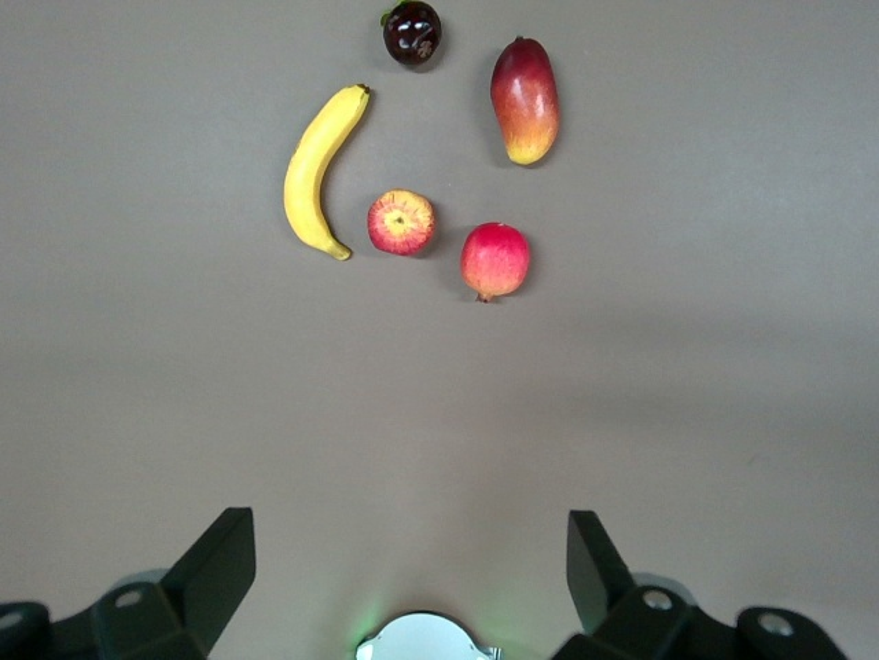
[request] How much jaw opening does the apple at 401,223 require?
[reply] 2.8 inches
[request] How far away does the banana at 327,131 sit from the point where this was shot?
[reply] 22.7 inches
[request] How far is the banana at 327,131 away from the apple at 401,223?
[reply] 5.2 inches
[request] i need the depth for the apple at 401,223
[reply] 22.1 inches
